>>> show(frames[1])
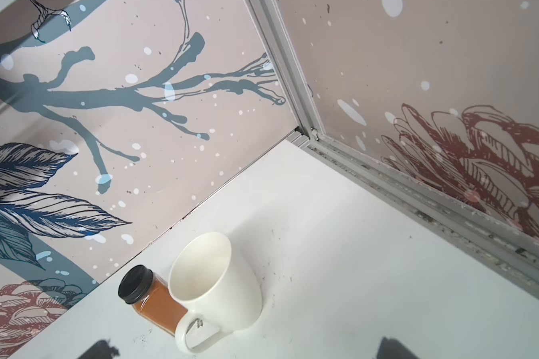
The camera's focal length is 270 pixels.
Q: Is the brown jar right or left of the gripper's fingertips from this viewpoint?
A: left
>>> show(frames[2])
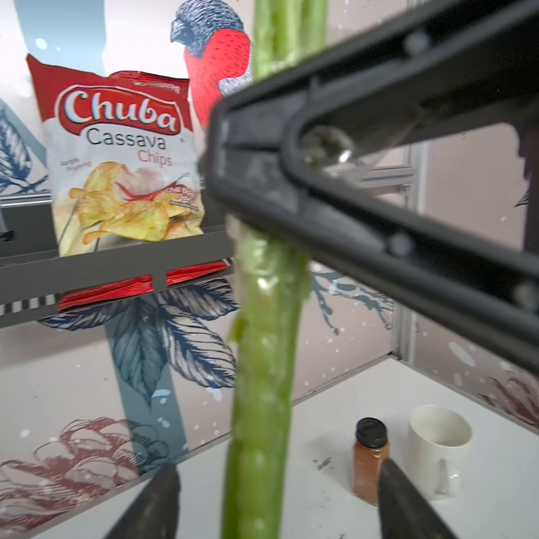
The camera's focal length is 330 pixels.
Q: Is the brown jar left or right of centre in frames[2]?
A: right
